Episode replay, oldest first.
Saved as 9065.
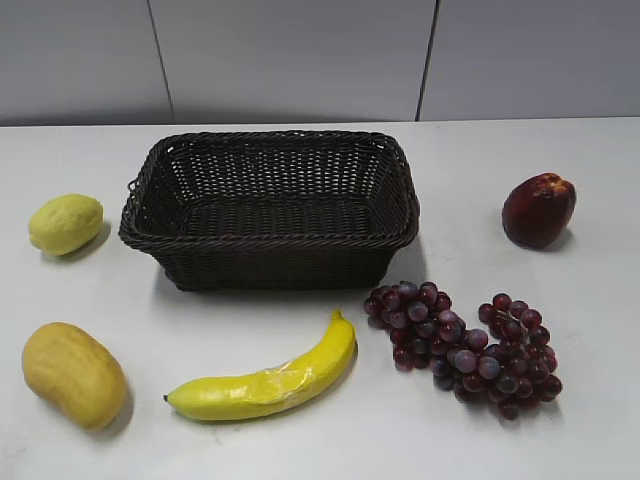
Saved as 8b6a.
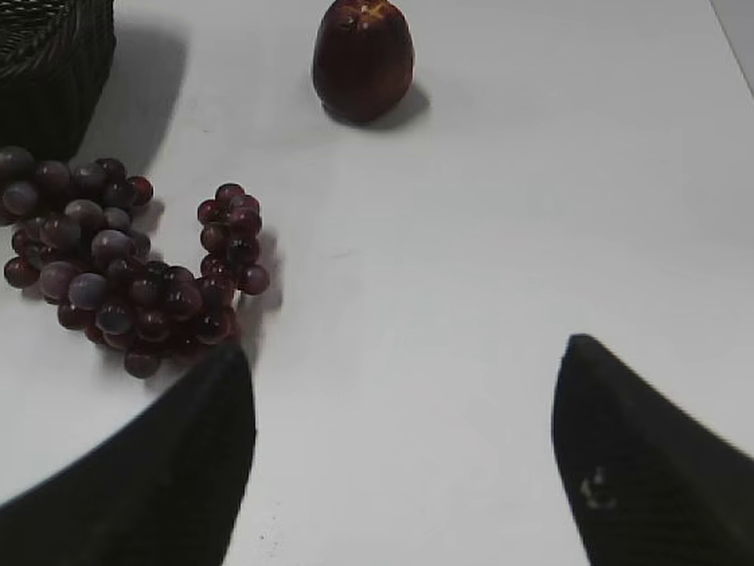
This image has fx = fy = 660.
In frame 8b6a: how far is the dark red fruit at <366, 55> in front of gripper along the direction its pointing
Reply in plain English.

The approach-axis offset between the TCP and the dark red fruit at <366, 55> is 318 millimetres.

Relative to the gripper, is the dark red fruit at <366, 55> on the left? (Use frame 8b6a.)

Yes

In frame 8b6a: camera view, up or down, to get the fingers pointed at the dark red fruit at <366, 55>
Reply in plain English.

To be aimed dead at the dark red fruit at <366, 55>, I should move in my camera view up.

